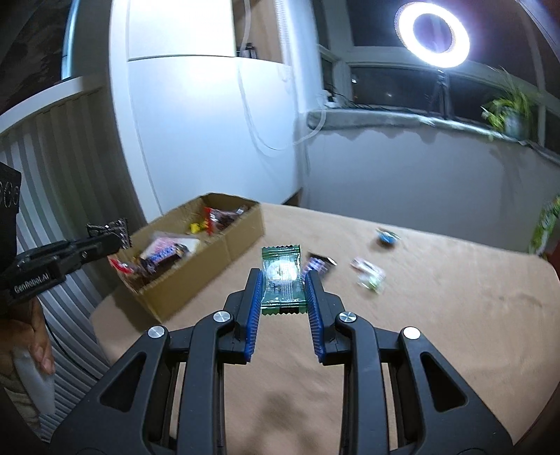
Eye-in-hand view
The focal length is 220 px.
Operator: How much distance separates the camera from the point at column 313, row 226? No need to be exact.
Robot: about 41cm
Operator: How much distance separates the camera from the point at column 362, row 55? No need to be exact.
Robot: about 106cm
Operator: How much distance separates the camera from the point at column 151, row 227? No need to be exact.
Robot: about 37cm
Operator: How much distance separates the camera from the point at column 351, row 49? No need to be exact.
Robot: about 106cm
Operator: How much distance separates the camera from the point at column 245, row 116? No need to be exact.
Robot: about 56cm
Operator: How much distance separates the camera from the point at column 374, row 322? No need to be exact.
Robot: about 22cm
